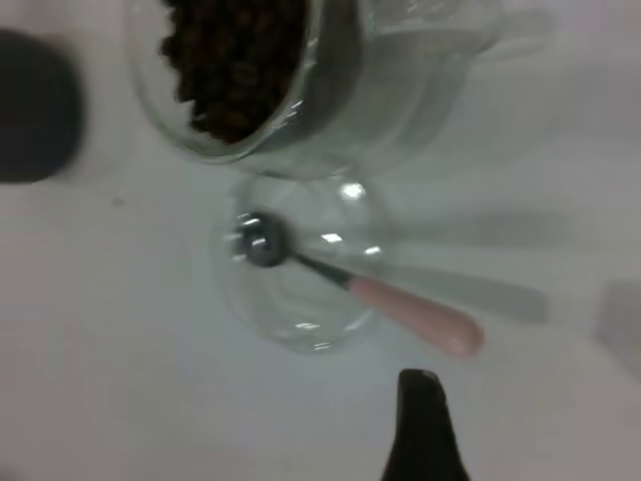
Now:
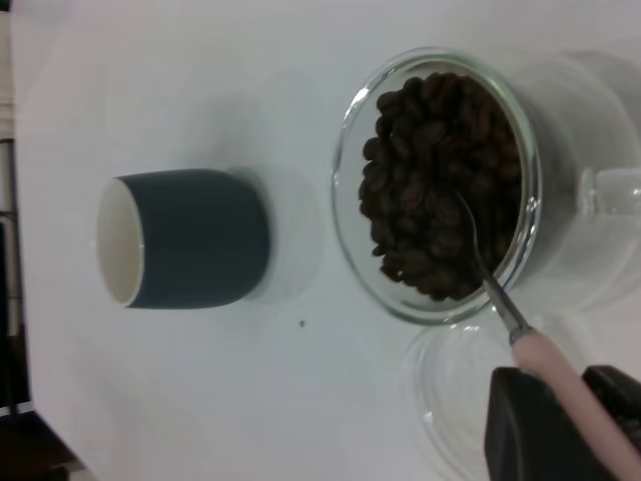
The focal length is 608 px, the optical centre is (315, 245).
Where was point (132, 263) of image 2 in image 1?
out of view
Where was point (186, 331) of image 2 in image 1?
out of view
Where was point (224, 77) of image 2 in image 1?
out of view
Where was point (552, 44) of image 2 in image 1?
out of view
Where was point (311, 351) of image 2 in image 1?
[124, 232]
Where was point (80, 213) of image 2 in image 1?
out of view
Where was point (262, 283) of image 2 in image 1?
[73, 163]
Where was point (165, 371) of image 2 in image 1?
out of view
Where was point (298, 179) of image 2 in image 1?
[115, 46]
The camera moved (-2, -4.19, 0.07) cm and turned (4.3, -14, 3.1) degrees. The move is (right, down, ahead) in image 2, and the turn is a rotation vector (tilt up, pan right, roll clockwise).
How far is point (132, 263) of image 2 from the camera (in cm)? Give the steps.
Same point in image 1: out of view, so can't triangulate
Depth by eye ~ 37.6 cm
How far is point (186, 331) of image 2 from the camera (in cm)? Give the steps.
Same point in image 1: out of view, so can't triangulate
Depth by eye ~ 51.1 cm
